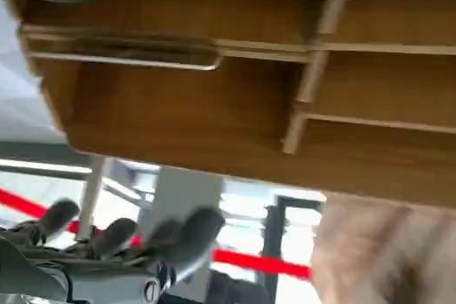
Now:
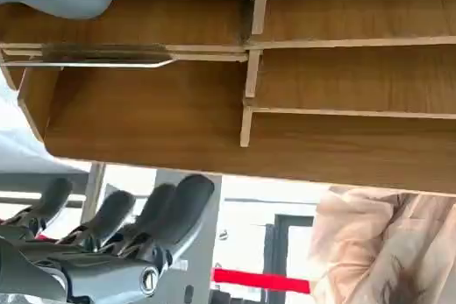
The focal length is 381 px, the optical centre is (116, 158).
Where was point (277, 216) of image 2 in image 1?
[278, 198]
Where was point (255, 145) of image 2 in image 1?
[300, 153]
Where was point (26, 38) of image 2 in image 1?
[55, 20]
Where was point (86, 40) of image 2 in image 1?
[124, 29]
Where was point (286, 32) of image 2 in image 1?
[361, 33]
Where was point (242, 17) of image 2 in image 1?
[306, 11]
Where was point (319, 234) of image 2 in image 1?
[325, 226]
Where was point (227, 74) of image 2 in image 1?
[271, 69]
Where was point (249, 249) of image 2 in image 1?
[247, 229]
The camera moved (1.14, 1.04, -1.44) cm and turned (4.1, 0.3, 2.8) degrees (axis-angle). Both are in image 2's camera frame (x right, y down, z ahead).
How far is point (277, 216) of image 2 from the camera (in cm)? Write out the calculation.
Same point in image 1: (278, 198)
Lens distortion: small
Without the rotation = (278, 198) rotated by (-4.1, -0.3, -2.8) degrees = (280, 218)
Disparity in x = 280 − 277 = 3 px, too small to triangulate
Estimated depth ≈ 341.6 cm
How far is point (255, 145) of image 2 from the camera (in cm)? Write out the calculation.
Same point in image 1: (300, 153)
Lens distortion: small
Without the rotation = (300, 153) rotated by (-4.1, -0.3, -2.8) degrees = (298, 171)
Disparity in x = 298 − 255 = 43 px
Pixels from centre = 298 − 116 = 182 px
Depth = (focal length × move right − pixels from centre × move ahead) ÷ disparity = (381 × 1.14 − 182 × (-1.44)) ÷ 43 = (434.34 − (-262.08)) ÷ 43 = 696.42 ÷ 43 = 16.2 cm
